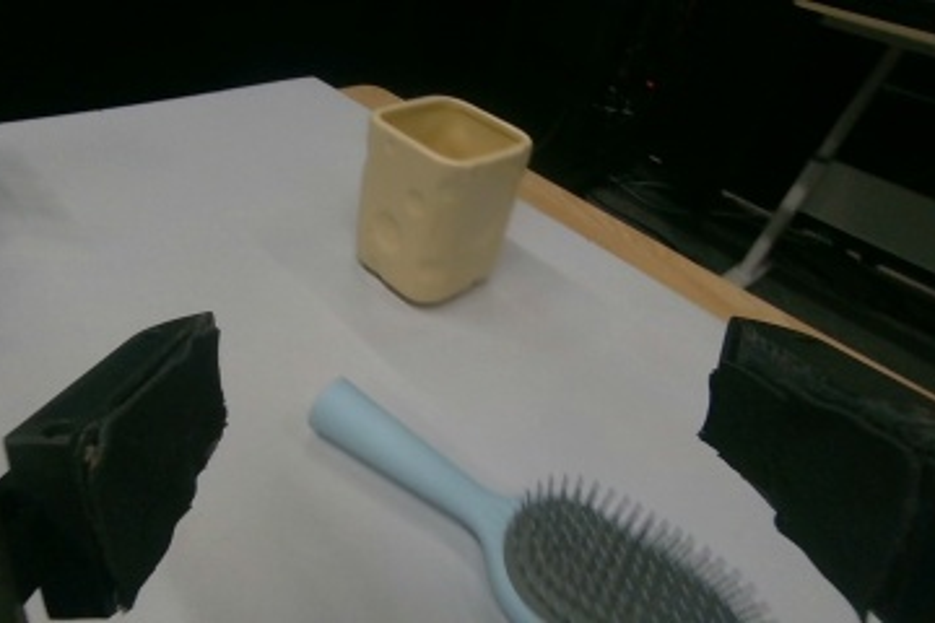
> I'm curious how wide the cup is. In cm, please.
Roughly 10 cm.
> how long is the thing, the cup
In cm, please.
Roughly 14 cm.
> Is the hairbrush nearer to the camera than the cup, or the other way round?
The hairbrush.
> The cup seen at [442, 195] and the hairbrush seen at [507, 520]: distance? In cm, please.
Roughly 18 cm.
